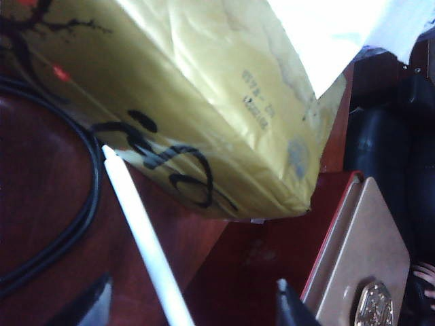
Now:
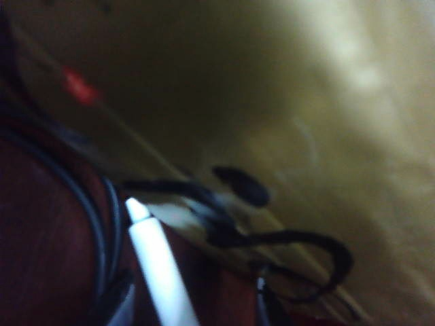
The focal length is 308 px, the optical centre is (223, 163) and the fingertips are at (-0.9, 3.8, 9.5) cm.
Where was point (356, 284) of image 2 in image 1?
[217, 177]
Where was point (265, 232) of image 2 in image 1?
[165, 150]
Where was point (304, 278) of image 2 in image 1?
[197, 181]
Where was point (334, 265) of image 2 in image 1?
[202, 165]
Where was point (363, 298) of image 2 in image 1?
[227, 188]
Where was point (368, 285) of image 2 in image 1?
[222, 176]
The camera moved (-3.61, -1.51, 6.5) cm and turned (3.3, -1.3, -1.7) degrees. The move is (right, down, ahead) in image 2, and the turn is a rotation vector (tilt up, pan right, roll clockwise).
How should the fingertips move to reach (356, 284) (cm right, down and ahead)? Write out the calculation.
In image 1: (217, 177)
Lens distortion: small
With the camera's turn undone = (217, 177) rotated by (-3.3, 1.3, 1.7) degrees = (223, 195)
Parallax in x = 223 - 356 = -133 px
Pixels from centre = 223 - 223 = 0 px
Depth = (focal length × move right - pixels from centre × move ahead) / parallax = (308 × (-3.61) - 0 × 6.5) / (-133) = (-1111.88 - 0) / (-133) = -1111.88 / (-133) = 8.4 cm
Right of the camera = (x - centre x) × depth / focal length = (356 - 223) × 8.4 / 308 = 3.6 cm
Down from the camera = (y - centre y) × depth / focal length = (284 - 163) × 8.4 / 308 = 3.3 cm
From the fingertips = (right, down, depth) - fingertips = (3.6, 3.3, 8.4) - (-0.9, 3.8, 9.5) = (4.5, -0.5, -1.1) cm
Between the fingers? maybe
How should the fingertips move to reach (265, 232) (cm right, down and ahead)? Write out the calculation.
In image 1: (165, 150)
Lens distortion: small
With the camera's turn undone = (165, 150) rotated by (-3.3, 1.3, 1.7) degrees = (172, 166)
Parallax in x = 172 - 265 = -93 px
Pixels from centre = 172 - 223 = -51 px
Depth = (focal length × move right - pixels from centre × move ahead) / parallax = (308 × (-3.61) - (-51) × 6.5) / (-93) = (-1111.88 - (-331.5)) / (-93) = -780.38 / (-93) = 8.4 cm
Right of the camera = (x - centre x) × depth / focal length = (265 - 223) × 8.4 / 308 = 1.1 cm
Down from the camera = (y - centre y) × depth / focal length = (232 - 163) × 8.4 / 308 = 1.9 cm
From the fingertips = (right, down, depth) - fingertips = (1.1, 1.9, 8.4) - (-0.9, 3.8, 9.5) = (2.0, -1.9, -1.1) cm
Between the fingers? no
